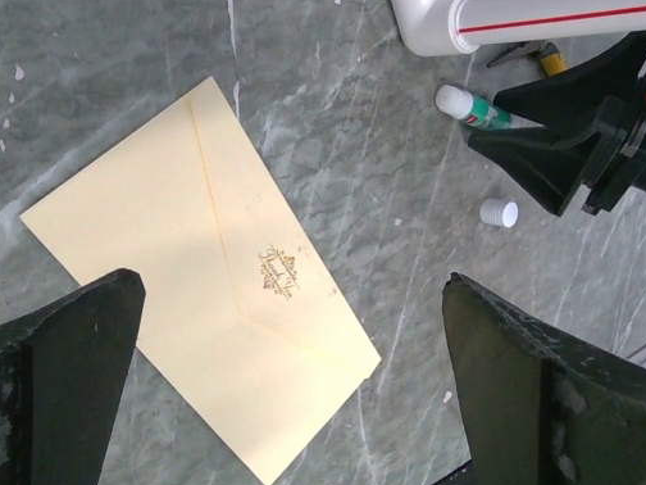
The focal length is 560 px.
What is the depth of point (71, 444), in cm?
10.6
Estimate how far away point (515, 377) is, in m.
0.096
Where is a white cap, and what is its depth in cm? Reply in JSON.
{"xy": [496, 209], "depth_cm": 41.5}
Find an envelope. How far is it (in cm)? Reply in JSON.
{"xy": [172, 212], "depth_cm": 27.3}
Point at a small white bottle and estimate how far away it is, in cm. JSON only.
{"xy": [467, 107], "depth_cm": 36.9}
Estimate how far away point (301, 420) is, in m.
0.345
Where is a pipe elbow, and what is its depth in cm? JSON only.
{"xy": [424, 4], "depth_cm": 31.5}
